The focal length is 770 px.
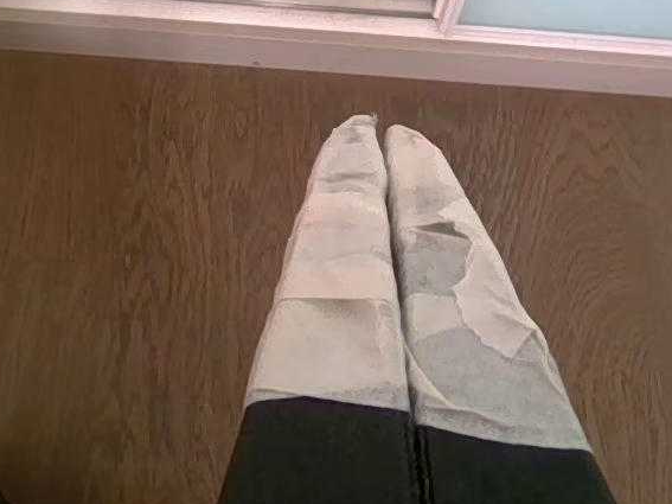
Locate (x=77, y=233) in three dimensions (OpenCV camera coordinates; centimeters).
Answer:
(-25.4, -1.9, 74.7)

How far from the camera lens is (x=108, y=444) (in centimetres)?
70.1

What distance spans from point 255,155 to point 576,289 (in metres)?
0.349

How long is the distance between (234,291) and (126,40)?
0.923 feet

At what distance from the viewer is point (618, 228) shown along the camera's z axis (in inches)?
31.35

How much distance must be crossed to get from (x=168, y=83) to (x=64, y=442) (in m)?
0.369

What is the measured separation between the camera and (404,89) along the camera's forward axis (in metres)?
0.813

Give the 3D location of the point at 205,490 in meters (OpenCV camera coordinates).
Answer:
(-0.116, 0.211, 0.697)

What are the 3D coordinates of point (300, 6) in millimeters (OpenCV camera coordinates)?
(-35, -245, 746)

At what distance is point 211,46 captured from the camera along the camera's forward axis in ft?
2.554

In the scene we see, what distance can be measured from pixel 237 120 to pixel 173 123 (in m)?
0.066

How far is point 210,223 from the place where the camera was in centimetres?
76.0

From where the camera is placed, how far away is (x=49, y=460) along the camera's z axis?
2.271 feet

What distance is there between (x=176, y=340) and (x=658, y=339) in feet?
1.542

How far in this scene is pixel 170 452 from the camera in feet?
2.308

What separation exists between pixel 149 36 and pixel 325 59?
0.598 ft

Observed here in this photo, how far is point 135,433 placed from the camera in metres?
0.704

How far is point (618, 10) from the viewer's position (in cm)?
70.7
